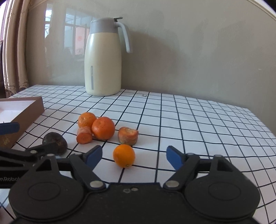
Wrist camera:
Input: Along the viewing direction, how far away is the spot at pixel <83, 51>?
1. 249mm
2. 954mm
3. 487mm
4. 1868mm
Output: 3
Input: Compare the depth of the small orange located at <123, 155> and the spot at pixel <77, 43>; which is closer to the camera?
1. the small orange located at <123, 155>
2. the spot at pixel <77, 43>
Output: 1
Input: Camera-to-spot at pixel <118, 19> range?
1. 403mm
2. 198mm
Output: 1
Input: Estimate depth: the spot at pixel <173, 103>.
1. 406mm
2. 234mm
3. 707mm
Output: 1
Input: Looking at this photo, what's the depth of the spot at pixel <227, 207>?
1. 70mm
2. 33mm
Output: 2
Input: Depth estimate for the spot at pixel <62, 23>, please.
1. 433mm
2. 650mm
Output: 1
